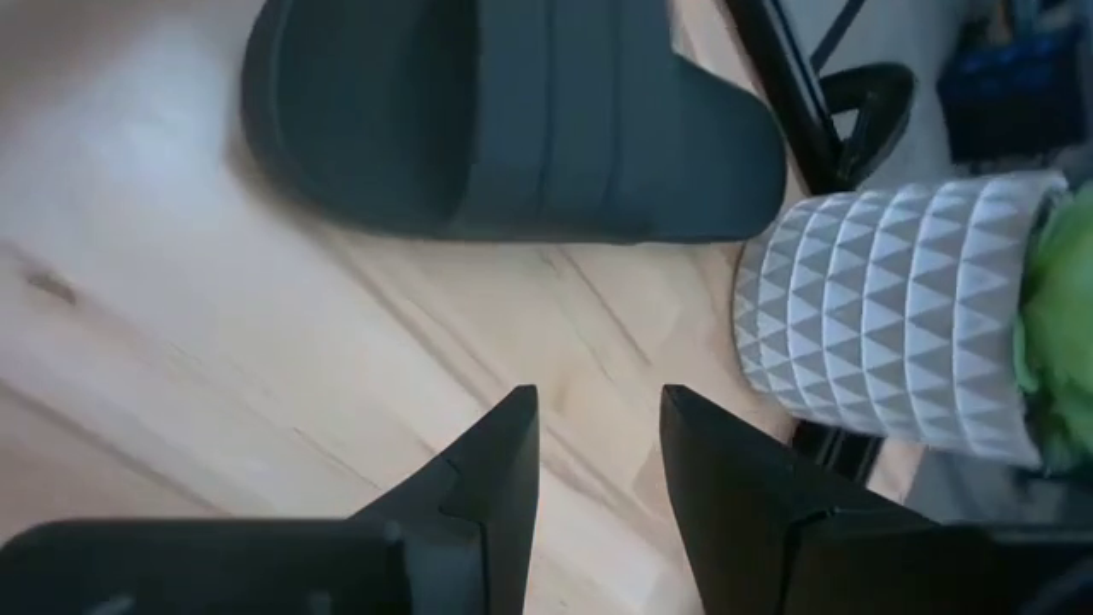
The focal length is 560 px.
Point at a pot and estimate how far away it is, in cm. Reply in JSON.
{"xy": [897, 315], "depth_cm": 24.2}
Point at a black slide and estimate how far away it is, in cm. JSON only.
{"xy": [513, 120], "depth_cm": 15.9}
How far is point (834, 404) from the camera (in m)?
0.28
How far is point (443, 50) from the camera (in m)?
0.16
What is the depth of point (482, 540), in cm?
5.7
